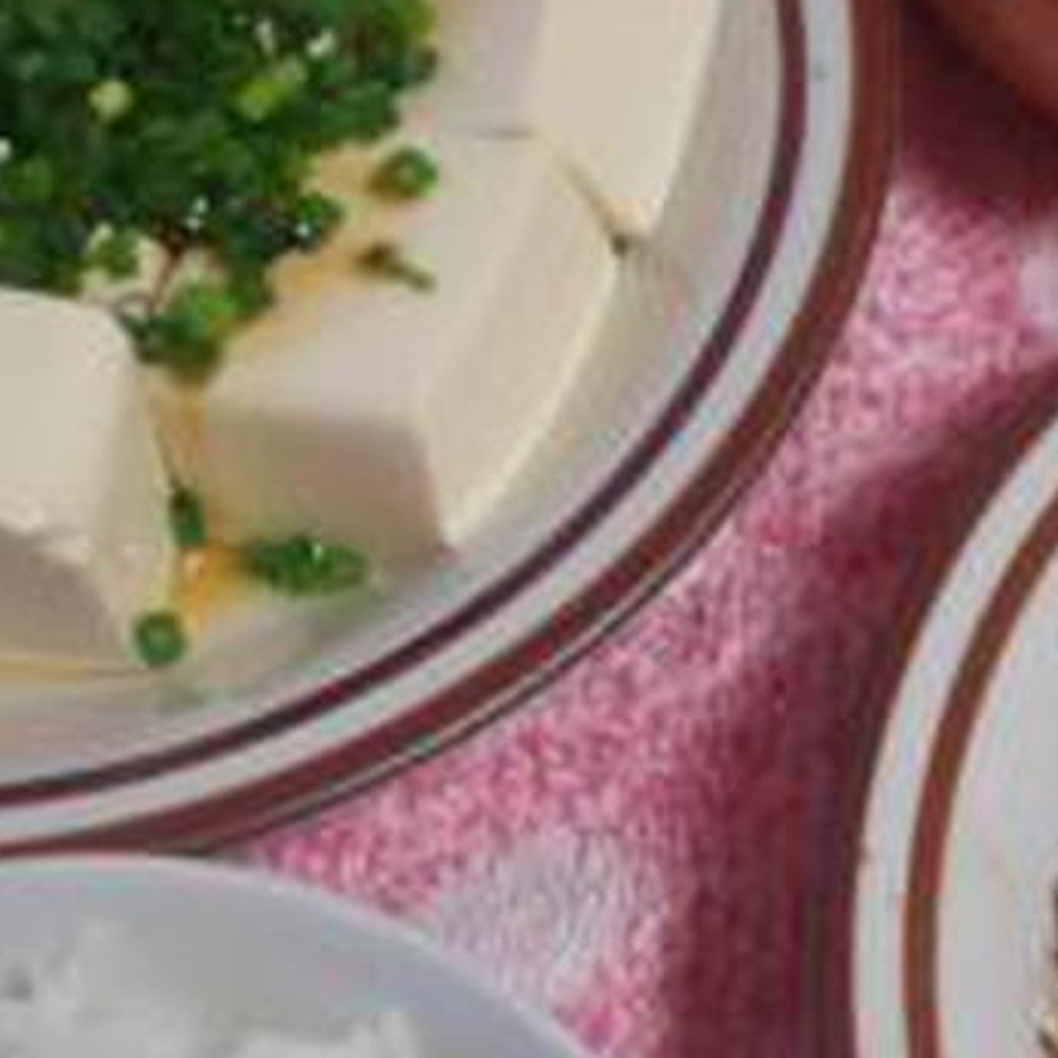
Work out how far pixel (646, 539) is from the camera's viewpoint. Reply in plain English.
Roughly 44 cm.
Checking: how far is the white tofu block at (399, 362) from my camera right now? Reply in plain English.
That's 45 cm.
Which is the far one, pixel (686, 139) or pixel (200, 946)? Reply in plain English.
Pixel (686, 139) is more distant.
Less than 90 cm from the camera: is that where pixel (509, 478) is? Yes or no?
yes
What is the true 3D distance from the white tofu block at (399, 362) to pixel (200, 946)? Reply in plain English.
It's about 8 cm.
